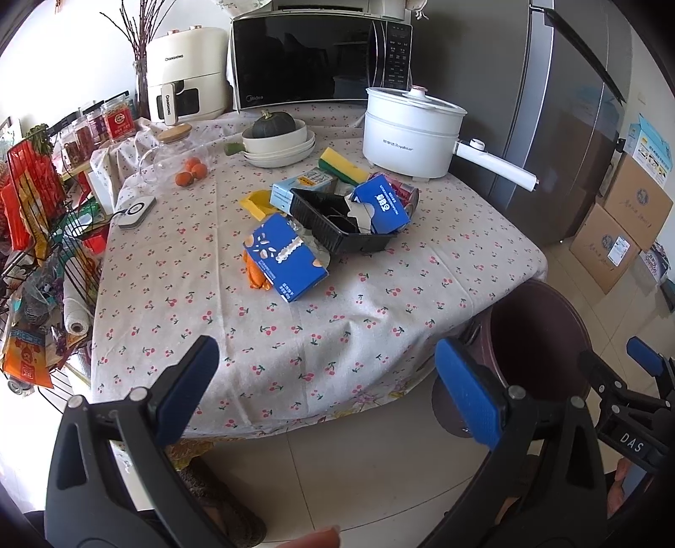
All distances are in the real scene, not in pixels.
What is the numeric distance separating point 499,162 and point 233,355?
595 millimetres

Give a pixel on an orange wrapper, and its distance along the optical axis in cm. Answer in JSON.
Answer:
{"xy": [256, 274], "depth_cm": 31.3}

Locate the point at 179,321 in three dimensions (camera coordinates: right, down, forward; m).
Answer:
(-0.179, 0.068, 0.276)

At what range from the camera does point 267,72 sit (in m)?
0.47

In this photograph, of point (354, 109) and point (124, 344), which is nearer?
point (124, 344)

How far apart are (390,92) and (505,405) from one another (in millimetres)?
641

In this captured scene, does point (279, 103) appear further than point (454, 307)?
Yes

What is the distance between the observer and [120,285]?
1.006ft

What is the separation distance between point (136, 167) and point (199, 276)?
1.654ft

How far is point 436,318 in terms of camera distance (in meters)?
0.27

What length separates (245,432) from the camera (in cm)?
25.8

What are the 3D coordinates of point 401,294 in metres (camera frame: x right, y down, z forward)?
(0.089, 0.034, 0.297)

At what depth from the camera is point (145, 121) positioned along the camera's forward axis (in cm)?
54.3

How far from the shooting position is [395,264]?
0.33 m

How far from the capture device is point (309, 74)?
1.661 feet

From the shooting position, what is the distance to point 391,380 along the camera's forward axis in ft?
1.11

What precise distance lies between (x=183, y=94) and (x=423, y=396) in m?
0.95

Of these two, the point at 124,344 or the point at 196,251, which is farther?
the point at 196,251
